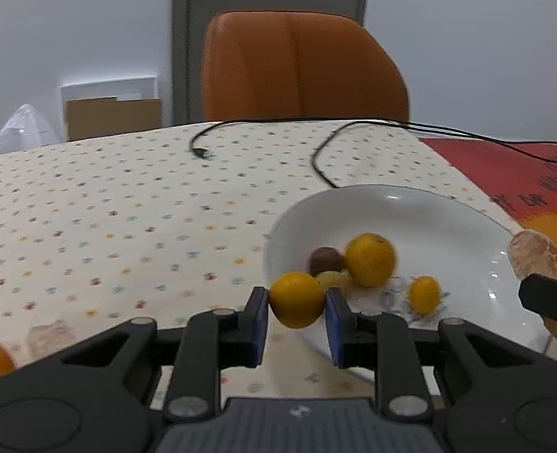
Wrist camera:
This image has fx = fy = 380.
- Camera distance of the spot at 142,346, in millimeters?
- 86 mm
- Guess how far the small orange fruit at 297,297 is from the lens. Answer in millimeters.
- 147 mm
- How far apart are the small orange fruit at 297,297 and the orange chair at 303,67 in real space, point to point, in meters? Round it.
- 0.65 m
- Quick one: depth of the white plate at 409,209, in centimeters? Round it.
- 32 cm
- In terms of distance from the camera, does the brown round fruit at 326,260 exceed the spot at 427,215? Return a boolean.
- false
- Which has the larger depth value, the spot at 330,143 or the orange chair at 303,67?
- the orange chair at 303,67
